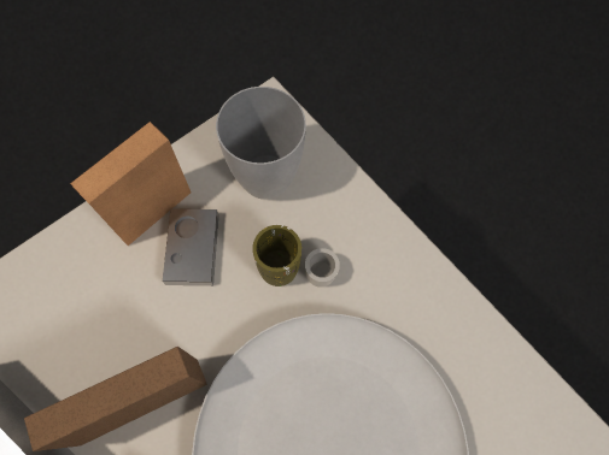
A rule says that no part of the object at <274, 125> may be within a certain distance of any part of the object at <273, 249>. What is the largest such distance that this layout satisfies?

48 millimeters

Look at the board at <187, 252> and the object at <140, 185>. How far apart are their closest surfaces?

6 millimeters

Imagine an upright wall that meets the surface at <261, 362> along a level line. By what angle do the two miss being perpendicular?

24 deg

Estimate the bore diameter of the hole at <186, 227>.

28 millimeters

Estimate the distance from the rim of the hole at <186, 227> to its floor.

8 millimeters

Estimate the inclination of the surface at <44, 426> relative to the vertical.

90 deg

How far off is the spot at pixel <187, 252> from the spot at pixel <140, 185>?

99 millimeters

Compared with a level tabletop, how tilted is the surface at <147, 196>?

90 deg

